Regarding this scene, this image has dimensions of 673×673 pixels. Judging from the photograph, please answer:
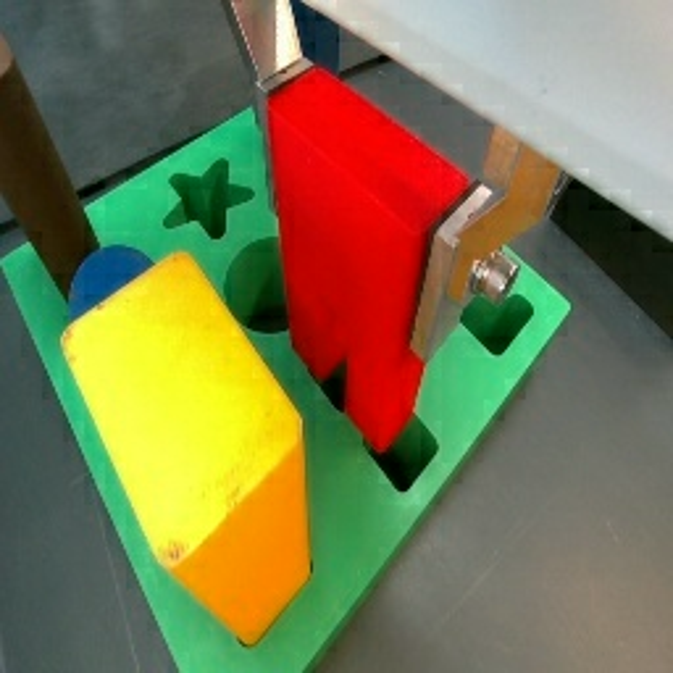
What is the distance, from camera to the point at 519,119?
0.225 feet

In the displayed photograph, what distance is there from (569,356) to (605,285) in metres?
0.066

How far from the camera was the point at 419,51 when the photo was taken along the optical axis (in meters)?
0.076

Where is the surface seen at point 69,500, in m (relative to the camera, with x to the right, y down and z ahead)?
(-0.140, 0.066, 0.221)

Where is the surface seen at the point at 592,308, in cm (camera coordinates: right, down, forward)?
(18.9, -1.6, 29.2)

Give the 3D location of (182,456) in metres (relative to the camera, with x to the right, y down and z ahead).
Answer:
(-0.028, 0.017, 0.078)

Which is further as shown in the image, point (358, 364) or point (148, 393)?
point (358, 364)

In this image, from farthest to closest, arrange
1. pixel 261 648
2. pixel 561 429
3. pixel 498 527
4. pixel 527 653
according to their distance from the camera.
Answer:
1. pixel 561 429
2. pixel 498 527
3. pixel 527 653
4. pixel 261 648

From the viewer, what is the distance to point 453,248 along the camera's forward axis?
0.100m

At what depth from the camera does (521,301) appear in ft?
0.760

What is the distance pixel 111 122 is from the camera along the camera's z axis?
32.7 cm

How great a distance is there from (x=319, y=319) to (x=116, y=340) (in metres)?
0.090

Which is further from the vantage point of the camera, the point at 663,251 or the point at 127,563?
the point at 663,251

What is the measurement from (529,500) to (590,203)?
0.177 meters

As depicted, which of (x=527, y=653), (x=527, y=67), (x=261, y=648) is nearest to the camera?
(x=527, y=67)

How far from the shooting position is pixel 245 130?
0.288 m

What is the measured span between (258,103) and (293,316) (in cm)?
7.2

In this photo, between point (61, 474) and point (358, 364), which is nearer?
point (358, 364)

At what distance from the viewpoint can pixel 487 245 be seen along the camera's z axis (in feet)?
0.339

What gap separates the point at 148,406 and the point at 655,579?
0.260 m

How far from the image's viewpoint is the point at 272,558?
10.8 centimetres

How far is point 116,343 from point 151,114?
30.4 cm

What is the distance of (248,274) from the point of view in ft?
0.828
